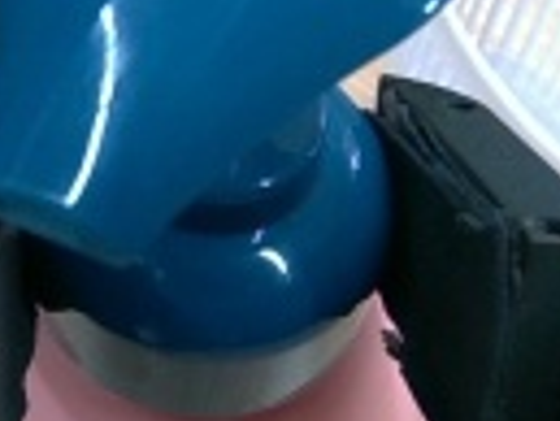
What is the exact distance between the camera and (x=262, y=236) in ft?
0.263

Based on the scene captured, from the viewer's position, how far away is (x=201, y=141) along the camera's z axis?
6.1 centimetres

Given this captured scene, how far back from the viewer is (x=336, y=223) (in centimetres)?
8.5

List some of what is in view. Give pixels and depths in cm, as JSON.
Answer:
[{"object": "blue pump cap", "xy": [210, 36], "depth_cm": 5.9}]

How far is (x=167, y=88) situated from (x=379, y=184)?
3.8cm

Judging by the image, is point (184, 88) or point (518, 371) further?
point (518, 371)

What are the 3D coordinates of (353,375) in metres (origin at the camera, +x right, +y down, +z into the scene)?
(0.007, 0.015, 0.095)

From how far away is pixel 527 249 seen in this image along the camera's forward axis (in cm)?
7.7

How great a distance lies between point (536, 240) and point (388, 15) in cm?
2.2

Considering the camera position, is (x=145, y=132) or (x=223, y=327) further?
(x=223, y=327)

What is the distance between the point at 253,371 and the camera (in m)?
0.085

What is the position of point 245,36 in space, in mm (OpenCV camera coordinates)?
(-2, -11, 60)

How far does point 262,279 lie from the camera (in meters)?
0.080

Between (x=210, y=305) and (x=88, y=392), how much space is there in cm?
1.8

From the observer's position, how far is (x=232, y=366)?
0.084 metres

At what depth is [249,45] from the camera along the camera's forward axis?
0.060 m

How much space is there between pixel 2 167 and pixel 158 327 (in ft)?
0.088
